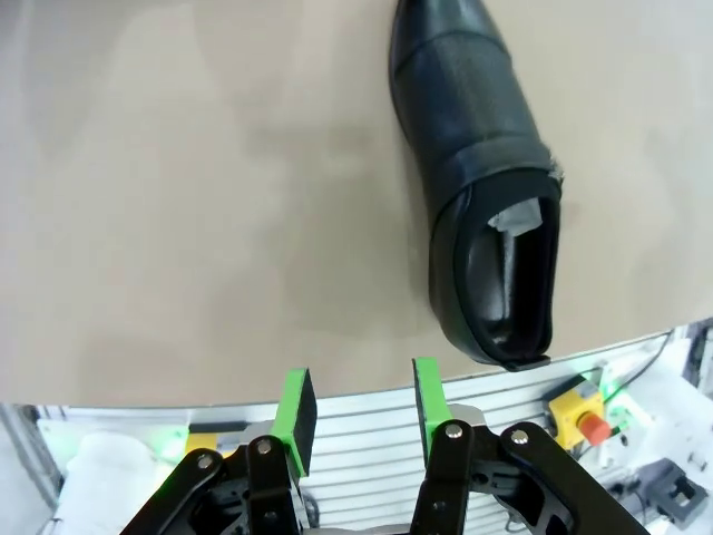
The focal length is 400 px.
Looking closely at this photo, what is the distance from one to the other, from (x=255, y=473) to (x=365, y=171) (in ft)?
0.714

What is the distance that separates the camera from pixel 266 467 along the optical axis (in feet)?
0.301

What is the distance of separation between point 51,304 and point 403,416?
41.8cm

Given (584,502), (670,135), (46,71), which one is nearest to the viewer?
(584,502)

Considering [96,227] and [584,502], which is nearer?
[584,502]

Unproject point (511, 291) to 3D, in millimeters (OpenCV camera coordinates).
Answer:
(95, 11, 238)

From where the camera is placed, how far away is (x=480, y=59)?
20.9 centimetres

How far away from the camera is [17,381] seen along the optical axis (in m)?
0.264

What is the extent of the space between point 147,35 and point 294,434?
0.875ft

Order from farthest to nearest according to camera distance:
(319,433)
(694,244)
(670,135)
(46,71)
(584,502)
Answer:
1. (319,433)
2. (694,244)
3. (670,135)
4. (46,71)
5. (584,502)

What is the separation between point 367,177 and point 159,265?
158 millimetres

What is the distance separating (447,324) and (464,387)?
0.959ft

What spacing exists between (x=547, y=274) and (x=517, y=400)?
1.205 feet

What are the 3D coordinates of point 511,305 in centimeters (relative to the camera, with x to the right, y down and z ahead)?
(9.5, 2.0, 23.9)

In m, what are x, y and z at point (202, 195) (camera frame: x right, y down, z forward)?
(-0.105, -0.053, 0.255)

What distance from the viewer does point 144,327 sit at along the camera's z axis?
0.273 meters

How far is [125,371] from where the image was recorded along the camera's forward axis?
0.917 ft

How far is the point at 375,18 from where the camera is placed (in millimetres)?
240

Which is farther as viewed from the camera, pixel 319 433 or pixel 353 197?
pixel 319 433

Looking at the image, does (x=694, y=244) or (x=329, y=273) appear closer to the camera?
(x=329, y=273)

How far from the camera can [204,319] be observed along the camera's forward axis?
279 millimetres

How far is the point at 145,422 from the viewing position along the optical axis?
1.433ft

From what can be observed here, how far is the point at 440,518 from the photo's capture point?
0.071 m
